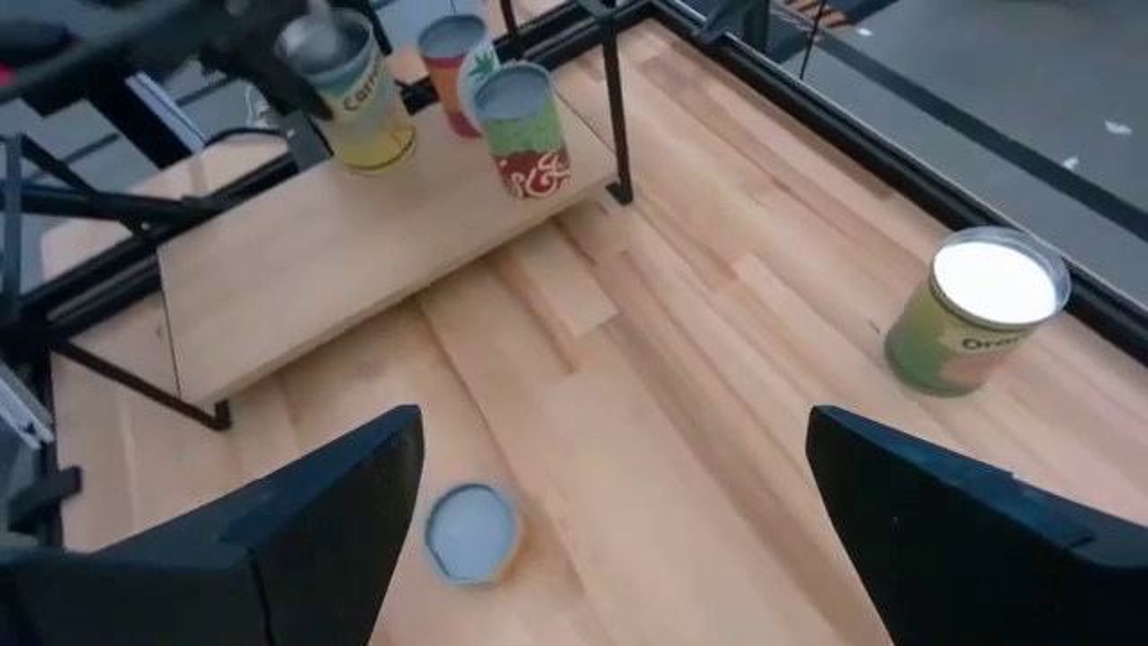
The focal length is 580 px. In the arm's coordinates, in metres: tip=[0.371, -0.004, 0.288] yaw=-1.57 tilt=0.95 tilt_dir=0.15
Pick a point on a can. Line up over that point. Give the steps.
Can: pixel (352, 79)
Where the gripper would land: (685, 615)
Offset right in the image ~ -0.183 m
Offset up in the image ~ 0.310 m
Image right, in the arm's axes = (cos(yaw), sin(yaw)) = (cos(-1.57), sin(-1.57)) = (0.001, -1.000)
Image up, in the arm's axes = (-sin(yaw), cos(yaw)) = (1.000, 0.001)
Move = offset right * image right + offset up * image up = -0.183 * (0.001, -1.000) + 0.310 * (1.000, 0.001) = (0.310, 0.183) m
Goal = tip + move = (0.371, -0.004) + (0.310, 0.183) = (0.681, 0.179) m
Distance to move = sqrt(0.310**2 + 0.183**2) = 0.360 m
Lined up already (within 0.02 m)? 0.360 >= 0.02, so no
